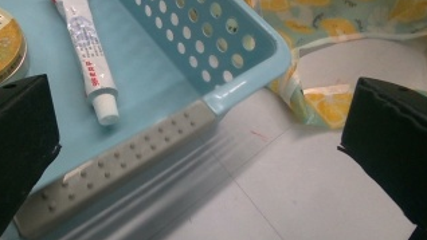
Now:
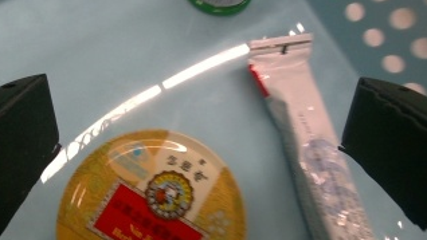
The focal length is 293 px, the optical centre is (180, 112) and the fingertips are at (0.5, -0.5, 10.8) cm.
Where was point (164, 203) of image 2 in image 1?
out of view
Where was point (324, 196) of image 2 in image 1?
[78, 39]
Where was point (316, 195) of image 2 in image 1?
[74, 39]
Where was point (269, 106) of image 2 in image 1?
[57, 9]
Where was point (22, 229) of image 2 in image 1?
out of view
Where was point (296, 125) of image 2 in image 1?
[67, 11]
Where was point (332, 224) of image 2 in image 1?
[79, 50]
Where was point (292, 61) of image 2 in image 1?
out of view
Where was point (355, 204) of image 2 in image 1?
[95, 42]
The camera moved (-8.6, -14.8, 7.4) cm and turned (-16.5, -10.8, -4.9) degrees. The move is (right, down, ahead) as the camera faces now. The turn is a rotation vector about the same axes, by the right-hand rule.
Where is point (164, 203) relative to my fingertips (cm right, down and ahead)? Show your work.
Same point in image 1: out of view, so can't triangulate
Depth by eye ≈ 10.9 cm
Right of the camera = (x - centre x) * depth / focal length = (164 - 180) * 10.9 / 293 = -0.6 cm
Down from the camera = (y - centre y) * depth / focal length = (203 - 112) * 10.9 / 293 = 3.4 cm
From the fingertips = (right, down, depth) - fingertips = (-0.6, 3.4, 10.9) - (0.5, -0.5, 10.8) = (-1.1, 3.9, 0.1) cm
Between the fingers? no
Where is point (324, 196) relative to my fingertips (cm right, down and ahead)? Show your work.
Same point in image 1: (78, 39)
Lens distortion: small
With the camera's turn undone = (78, 39) rotated by (16.5, 10.8, 4.9) degrees = (139, -62)
Disparity in y = -62 - 196 = -258 px
Pixels from centre = -62 - 112 = -174 px
Depth = (focal length * move down - pixels from centre * move ahead) / disparity = (293 * (-14.8) - (-174) * 7.4) / (-258) = (-4336.4 - (-1287.6)) / (-258) = -3048.8 / (-258) = 11.8 cm
Right of the camera = (x - centre x) * depth / focal length = (324 - 180) * 11.8 / 293 = 5.8 cm
Down from the camera = (y - centre y) * depth / focal length = (196 - 112) * 11.8 / 293 = 3.4 cm
From the fingertips = (right, down, depth) - fingertips = (5.8, 3.4, 11.8) - (0.5, -0.5, 10.8) = (5.3, 3.9, 1.0) cm
Between the fingers? no
